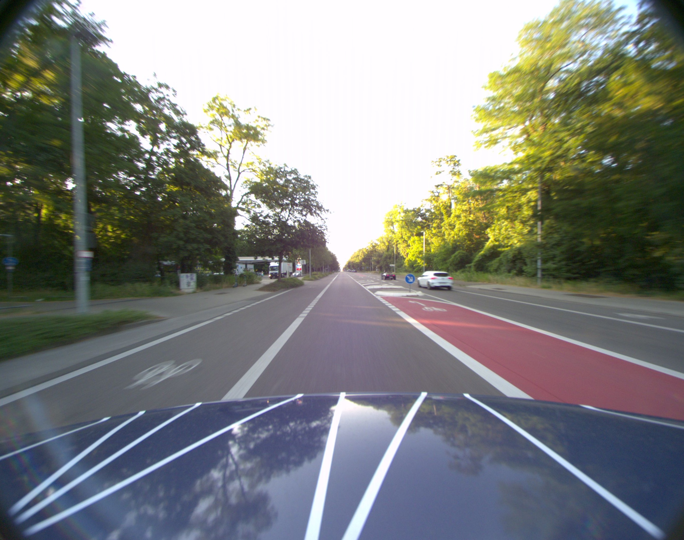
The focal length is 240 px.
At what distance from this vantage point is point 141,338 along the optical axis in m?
6.69

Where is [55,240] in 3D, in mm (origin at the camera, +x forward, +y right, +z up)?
(25481, -30578, 3399)

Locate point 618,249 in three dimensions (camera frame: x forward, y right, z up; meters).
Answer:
(14.27, 16.34, 1.40)

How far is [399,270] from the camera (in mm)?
67959

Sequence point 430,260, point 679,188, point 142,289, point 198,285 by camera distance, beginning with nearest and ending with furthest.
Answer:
1. point 679,188
2. point 142,289
3. point 198,285
4. point 430,260

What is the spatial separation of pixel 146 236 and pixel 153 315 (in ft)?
44.6

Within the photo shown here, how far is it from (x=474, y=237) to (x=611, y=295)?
2289cm

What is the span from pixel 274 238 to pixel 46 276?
19.3 metres

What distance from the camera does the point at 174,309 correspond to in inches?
443

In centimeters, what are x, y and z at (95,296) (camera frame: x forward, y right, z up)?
(1578, -1631, -156)

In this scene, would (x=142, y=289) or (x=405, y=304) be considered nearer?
(x=405, y=304)

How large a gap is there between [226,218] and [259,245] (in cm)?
368

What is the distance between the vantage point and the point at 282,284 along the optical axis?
21.6 metres

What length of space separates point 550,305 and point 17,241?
46991mm

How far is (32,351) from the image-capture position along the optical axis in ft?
17.4

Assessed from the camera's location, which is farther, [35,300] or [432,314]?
[35,300]

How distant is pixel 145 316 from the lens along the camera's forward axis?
28.1ft

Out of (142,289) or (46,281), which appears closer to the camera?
(142,289)

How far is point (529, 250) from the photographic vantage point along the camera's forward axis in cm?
1898

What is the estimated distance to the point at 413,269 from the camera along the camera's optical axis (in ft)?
177

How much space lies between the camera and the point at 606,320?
7575mm

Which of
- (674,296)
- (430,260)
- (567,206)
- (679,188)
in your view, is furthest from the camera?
(430,260)

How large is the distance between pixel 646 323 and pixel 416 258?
42126 mm
